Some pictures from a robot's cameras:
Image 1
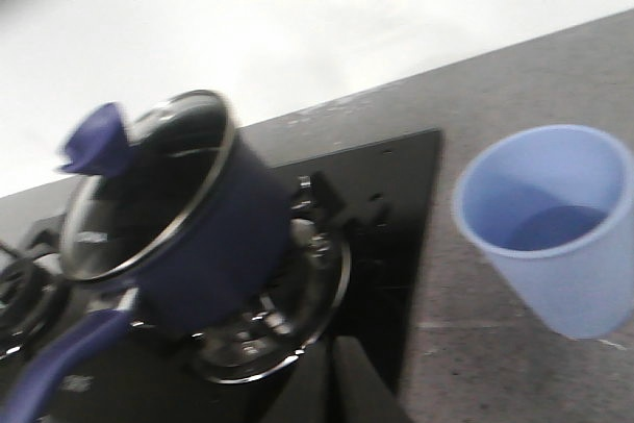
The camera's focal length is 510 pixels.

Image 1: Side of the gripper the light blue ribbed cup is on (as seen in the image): right
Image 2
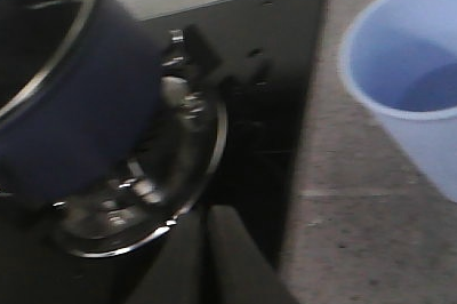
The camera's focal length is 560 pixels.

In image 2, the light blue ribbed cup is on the right.
